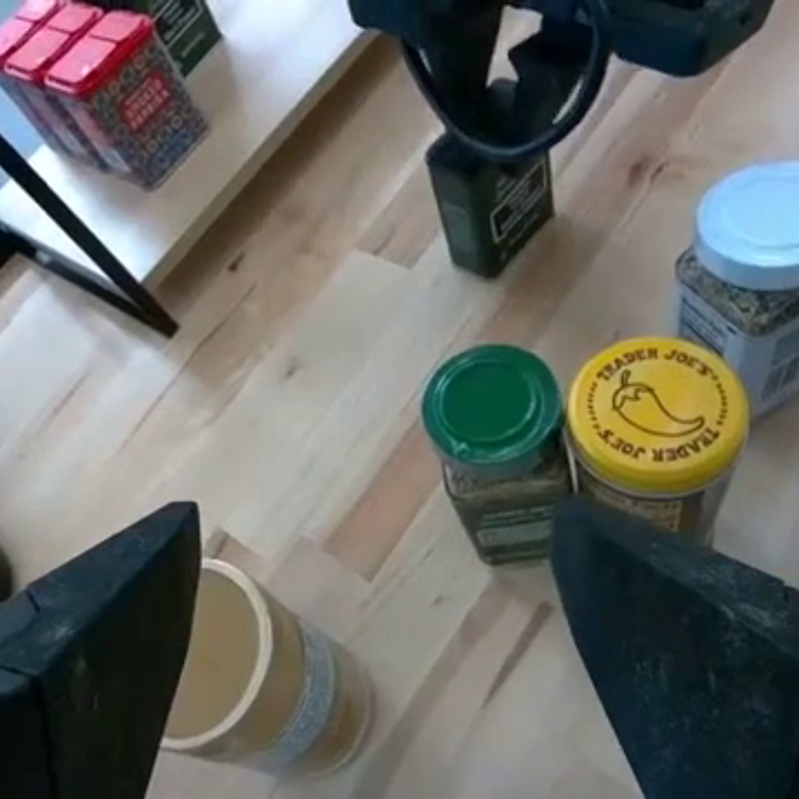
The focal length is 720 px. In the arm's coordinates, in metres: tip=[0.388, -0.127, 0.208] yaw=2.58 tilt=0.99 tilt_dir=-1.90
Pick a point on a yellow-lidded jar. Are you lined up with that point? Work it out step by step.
Yellow-lidded jar: pixel (658, 400)
Spot straight below the gripper: (511, 750)
Offset right in the picture ≈ 0.066 m
Offset up in the picture ≈ 0.073 m
Picture right, in the arm's axes = (cos(yaw), sin(yaw)) = (cos(2.58), sin(2.58)) = (-0.846, 0.533)
Picture up, in the arm's axes = (-sin(yaw), cos(yaw)) = (-0.533, -0.846)
Move = offset right × picture right + offset up × picture up = 0.066 × (-0.846, 0.533) + 0.073 × (-0.533, -0.846) = (-0.095, -0.027) m
New position = tip + move = (0.388, -0.127) + (-0.095, -0.027) = (0.293, -0.154) m
Length of the move = √((-0.095)² + (-0.027)²) = 0.099 m
Lined up (within 0.02 m)? 0.099 ≥ 0.02, so no
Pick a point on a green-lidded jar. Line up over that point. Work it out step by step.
Green-lidded jar: pixel (489, 396)
Spot straight below the gripper: (511, 750)
Offset right in the picture ≈ 0.018 m (as if seen from straight overhead; perspective puts the point's pixel left of the landing spot)
Offset up in the picture ≈ 0.088 m
Picture right, in the arm's axes = (cos(yaw), sin(yaw)) = (cos(2.58), sin(2.58)) = (-0.846, 0.533)
Picture up, in the arm's axes = (-sin(yaw), cos(yaw)) = (-0.533, -0.846)
Move = offset right × picture right + offset up × picture up = 0.018 × (-0.846, 0.533) + 0.088 × (-0.533, -0.846) = (-0.062, -0.065) m
New position = tip + move = (0.388, -0.127) + (-0.062, -0.065) = (0.326, -0.192) m
Length of the move = √((-0.062)² + (-0.065)²) = 0.090 m
Lined up before moving (within 0.02 m)? 0.090 ≥ 0.02, so no
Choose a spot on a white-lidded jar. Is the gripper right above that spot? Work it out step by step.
White-lidded jar: pixel (766, 265)
Spot straight below the gripper: (511, 750)
Offset right in the picture ≈ 0.109 m
Offset up in the picture ≈ 0.116 m
Picture right, in the arm's axes = (cos(yaw), sin(yaw)) = (cos(2.58), sin(2.58)) = (-0.846, 0.533)
Picture up, in the arm's axes = (-sin(yaw), cos(yaw)) = (-0.533, -0.846)
Move = offset right × picture right + offset up × picture up = 0.109 × (-0.846, 0.533) + 0.116 × (-0.533, -0.846) = (-0.154, -0.040) m
New position = tip + move = (0.388, -0.127) + (-0.154, -0.040) = (0.234, -0.167) m
Length of the move = √((-0.154)² + (-0.040)²) = 0.159 m
Lined up (within 0.02 m)? 0.159 ≥ 0.02, so no
